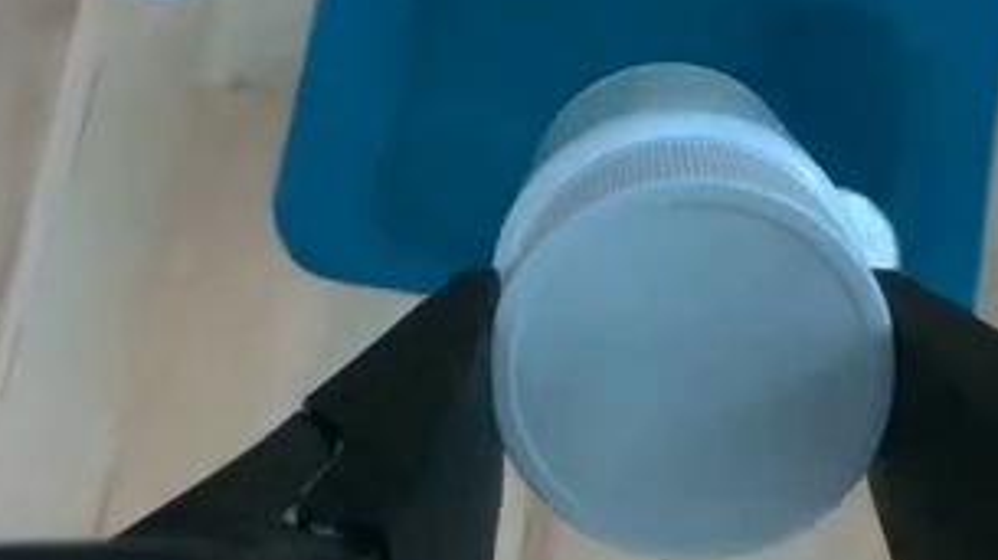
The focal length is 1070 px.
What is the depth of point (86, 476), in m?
0.34
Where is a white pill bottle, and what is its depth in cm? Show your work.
Location: (695, 352)
Edge pixels: (500, 303), (892, 318)
Apparent span = √((892 - 500)² + (318 - 303)²) = 392 px
True span ≈ 3.4 cm
Distance from the camera = focal length · true span / apparent span = 1070 · 3.4 / 392 = 9.3 cm
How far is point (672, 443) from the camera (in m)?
0.10
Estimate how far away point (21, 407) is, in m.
0.34
